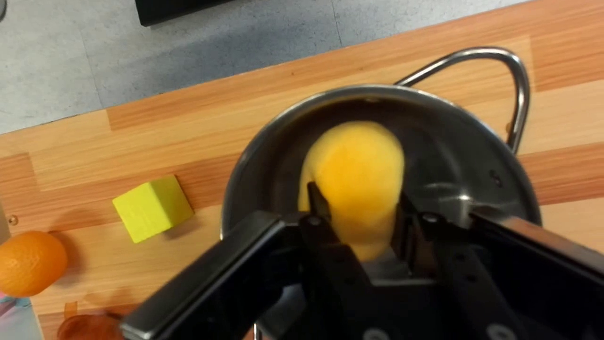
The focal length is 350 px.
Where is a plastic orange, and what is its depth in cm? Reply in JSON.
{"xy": [32, 251], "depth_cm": 22.1}
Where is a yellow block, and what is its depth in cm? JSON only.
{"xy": [152, 207], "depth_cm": 19.7}
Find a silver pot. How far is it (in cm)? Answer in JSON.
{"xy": [464, 171], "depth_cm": 16.1}
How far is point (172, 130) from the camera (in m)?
0.216
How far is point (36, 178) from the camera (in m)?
0.242
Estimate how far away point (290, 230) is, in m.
0.118
